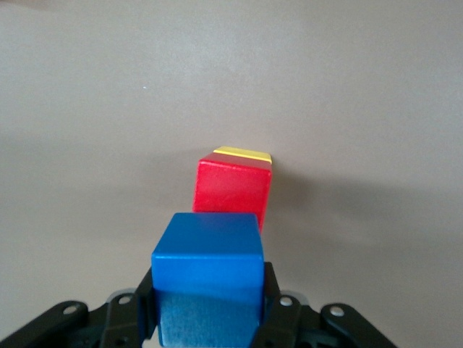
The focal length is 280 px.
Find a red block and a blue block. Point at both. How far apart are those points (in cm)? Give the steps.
Red block: at (232, 183), depth ≈ 18.0 cm
Blue block: at (207, 255), depth ≈ 12.3 cm
Gap in the image plane ≈ 3.2 cm
Depth gap = 18.0 - 12.3 = 5.7 cm
Distance = √(gap in the image plane² + depth gap²) = √(3.2² + 5.7²) = 6.5 cm
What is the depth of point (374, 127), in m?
0.26
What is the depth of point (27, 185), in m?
0.30
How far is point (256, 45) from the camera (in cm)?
25.8
